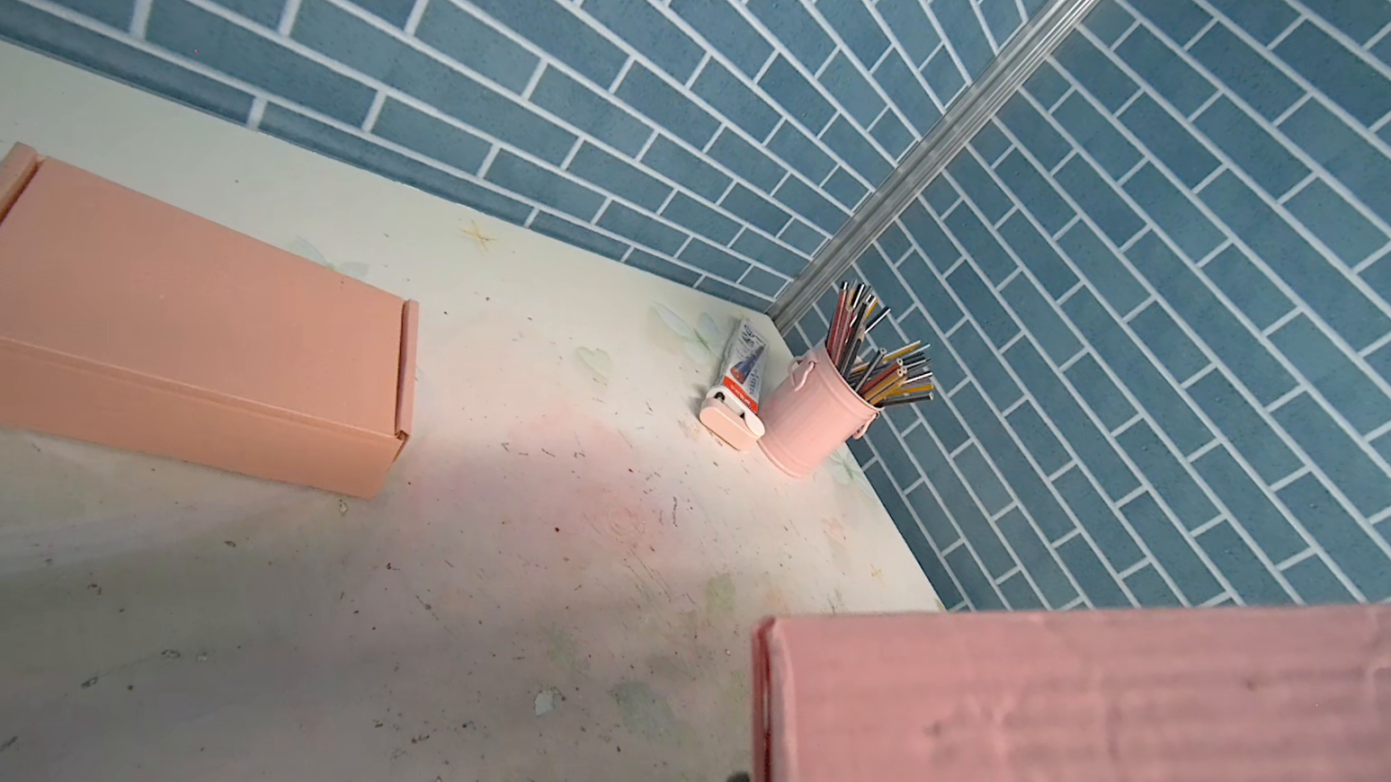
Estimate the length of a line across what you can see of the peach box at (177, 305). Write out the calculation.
Actual size ~ 11.1 cm
Edge pixels: (147, 453), (196, 216)
Apparent size = sqrt((196 - 147)**2 + (453 - 216)**2) = 242 px
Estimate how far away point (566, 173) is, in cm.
59.1
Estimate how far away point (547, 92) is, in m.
0.519
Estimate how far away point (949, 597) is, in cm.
79.8
